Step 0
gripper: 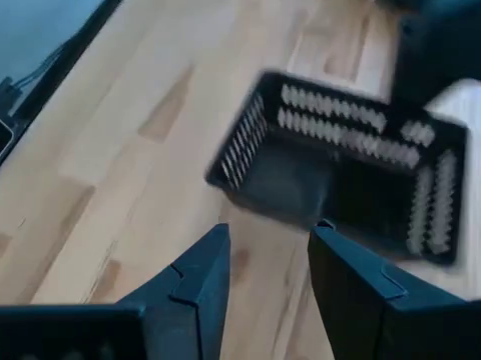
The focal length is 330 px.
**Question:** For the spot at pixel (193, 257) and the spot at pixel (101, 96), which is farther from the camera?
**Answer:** The spot at pixel (101, 96).

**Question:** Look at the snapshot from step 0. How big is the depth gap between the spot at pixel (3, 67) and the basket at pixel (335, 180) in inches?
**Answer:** About 35.8 inches.

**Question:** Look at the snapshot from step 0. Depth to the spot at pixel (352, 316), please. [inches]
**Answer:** About 2.9 inches.

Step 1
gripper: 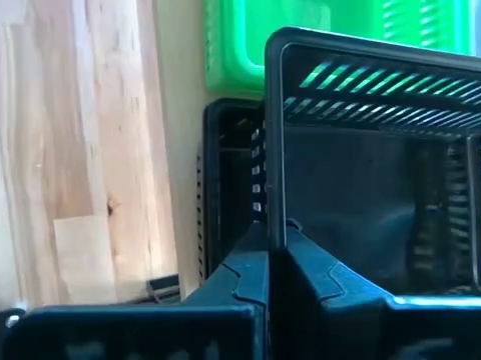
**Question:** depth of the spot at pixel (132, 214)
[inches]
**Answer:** About 12.6 inches.

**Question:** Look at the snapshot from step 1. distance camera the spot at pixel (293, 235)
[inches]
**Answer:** About 3.7 inches.

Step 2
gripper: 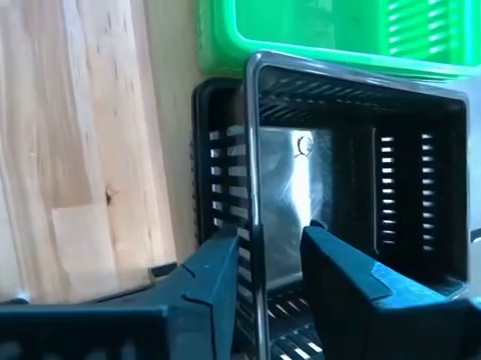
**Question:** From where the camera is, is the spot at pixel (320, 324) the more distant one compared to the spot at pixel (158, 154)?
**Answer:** No.

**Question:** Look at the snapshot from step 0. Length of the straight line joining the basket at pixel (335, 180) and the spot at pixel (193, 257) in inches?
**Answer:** About 11.1 inches.

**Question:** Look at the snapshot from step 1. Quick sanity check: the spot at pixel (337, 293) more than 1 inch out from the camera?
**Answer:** Yes.

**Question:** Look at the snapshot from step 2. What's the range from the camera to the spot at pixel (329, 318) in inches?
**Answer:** About 3.2 inches.

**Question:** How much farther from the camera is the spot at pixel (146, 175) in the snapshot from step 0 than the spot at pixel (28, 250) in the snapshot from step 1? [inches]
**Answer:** 1.9 inches.

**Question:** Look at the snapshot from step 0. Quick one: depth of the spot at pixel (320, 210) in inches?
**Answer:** About 12.9 inches.

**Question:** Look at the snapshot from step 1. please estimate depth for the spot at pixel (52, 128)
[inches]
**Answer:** About 11.4 inches.

